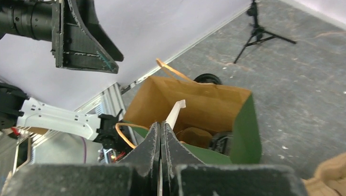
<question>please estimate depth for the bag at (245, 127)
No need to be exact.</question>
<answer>341 mm</answer>
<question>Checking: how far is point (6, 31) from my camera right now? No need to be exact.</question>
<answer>296 mm</answer>
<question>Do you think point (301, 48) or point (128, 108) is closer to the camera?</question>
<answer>point (128, 108)</answer>
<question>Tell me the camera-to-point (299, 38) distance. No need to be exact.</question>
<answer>657 mm</answer>
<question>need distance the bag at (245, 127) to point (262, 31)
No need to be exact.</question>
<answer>437 mm</answer>
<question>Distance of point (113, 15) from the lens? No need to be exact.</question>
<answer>709 mm</answer>
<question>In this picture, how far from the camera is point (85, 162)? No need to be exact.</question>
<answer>717 mm</answer>
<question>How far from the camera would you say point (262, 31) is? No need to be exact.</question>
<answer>658 mm</answer>
